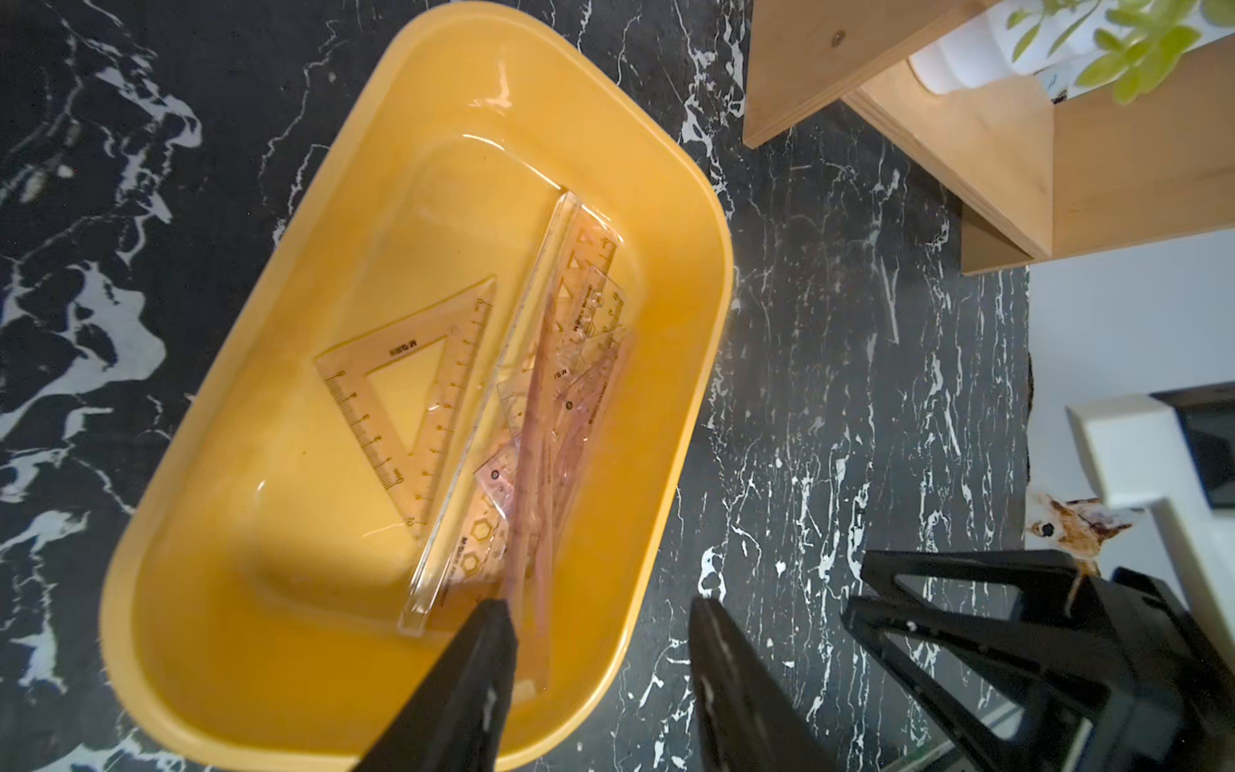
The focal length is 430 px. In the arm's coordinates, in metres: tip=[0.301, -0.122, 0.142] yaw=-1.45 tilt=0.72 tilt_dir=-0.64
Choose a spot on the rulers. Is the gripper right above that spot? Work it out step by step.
Rulers: pixel (569, 376)
Where the gripper would land: (463, 500)
Gap right in the picture ≈ 0.054 m
Gap up in the picture ≈ 0.055 m
Picture right, in the arm's axes = (cos(yaw), sin(yaw)) = (cos(-1.45), sin(-1.45)) = (0.121, -0.993)
Picture up, in the arm's axes = (-sin(yaw), cos(yaw)) = (0.993, 0.121)
Move = gap right * picture right + gap up * picture up = 0.054 * (0.121, -0.993) + 0.055 * (0.993, 0.121) = (0.061, -0.047) m
New position = tip + move = (0.301, -0.122) + (0.061, -0.047) = (0.362, -0.169) m
Length of the move = sqrt(0.061^2 + (-0.047)^2) = 0.077 m
Lined up (within 0.02 m)? 0.077 >= 0.02, so no
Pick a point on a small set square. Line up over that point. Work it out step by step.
Small set square: pixel (461, 376)
Where the gripper would land: (463, 500)
Gap right in the picture ≈ -0.001 m
Gap up in the picture ≈ 0.055 m
Picture right, in the arm's axes = (cos(yaw), sin(yaw)) = (cos(-1.45), sin(-1.45)) = (0.121, -0.993)
Picture up, in the arm's axes = (-sin(yaw), cos(yaw)) = (0.993, 0.121)
Move = gap right * picture right + gap up * picture up = -0.001 * (0.121, -0.993) + 0.055 * (0.993, 0.121) = (0.054, 0.008) m
New position = tip + move = (0.301, -0.122) + (0.054, 0.008) = (0.355, -0.114) m
Length of the move = sqrt(0.054^2 + 0.008^2) = 0.055 m
Lined up before moving (within 0.02 m)? 0.055 >= 0.02, so no
